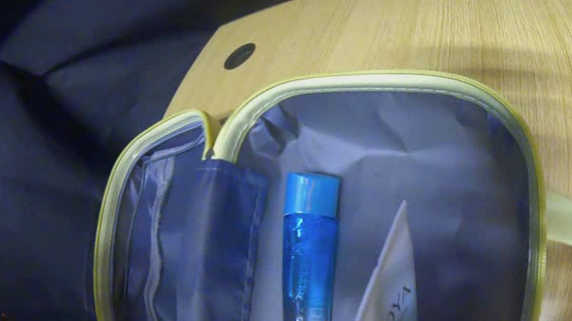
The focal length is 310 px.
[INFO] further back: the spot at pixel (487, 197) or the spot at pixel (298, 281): the spot at pixel (298, 281)
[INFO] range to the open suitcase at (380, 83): 7.0 inches
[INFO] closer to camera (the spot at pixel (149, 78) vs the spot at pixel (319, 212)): the spot at pixel (319, 212)
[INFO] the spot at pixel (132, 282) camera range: 12.2 inches
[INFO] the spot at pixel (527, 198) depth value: 4.2 inches
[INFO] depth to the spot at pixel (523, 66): 7.5 inches
